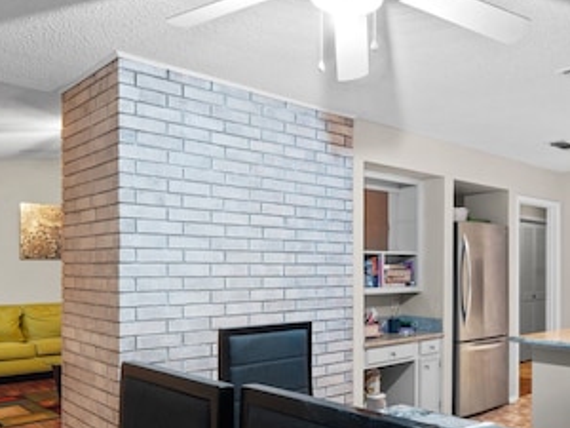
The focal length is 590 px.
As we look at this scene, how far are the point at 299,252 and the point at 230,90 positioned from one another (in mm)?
1006

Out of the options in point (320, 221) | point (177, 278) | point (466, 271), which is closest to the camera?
point (177, 278)

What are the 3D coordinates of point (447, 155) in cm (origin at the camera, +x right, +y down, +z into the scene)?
(132, -48, 471)

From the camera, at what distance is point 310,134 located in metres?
3.81

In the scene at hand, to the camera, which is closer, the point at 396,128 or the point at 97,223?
the point at 97,223

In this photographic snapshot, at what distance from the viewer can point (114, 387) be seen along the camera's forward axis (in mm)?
3032

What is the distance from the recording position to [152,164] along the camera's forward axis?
3178 mm

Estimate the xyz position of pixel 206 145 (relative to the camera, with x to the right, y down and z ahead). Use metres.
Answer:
(-0.39, -0.36, 3.36)

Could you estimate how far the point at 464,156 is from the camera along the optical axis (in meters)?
4.84

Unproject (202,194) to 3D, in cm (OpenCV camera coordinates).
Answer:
(-42, -9, 333)

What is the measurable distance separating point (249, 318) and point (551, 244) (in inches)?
151

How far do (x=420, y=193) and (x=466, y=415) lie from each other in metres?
1.93

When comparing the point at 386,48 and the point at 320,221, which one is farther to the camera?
the point at 320,221

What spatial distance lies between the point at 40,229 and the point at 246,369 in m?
6.56

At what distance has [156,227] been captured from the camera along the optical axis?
3.15 metres

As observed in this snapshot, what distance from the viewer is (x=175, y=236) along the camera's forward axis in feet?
10.6

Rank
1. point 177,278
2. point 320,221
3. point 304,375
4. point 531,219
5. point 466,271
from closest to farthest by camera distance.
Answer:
1. point 304,375
2. point 177,278
3. point 320,221
4. point 466,271
5. point 531,219

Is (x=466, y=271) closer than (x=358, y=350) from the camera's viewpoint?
No

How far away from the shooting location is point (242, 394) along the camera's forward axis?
46.7 inches

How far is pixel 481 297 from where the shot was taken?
4851mm

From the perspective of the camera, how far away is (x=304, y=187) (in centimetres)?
375

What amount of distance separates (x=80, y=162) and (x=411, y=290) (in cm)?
260

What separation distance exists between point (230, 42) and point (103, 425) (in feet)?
6.58
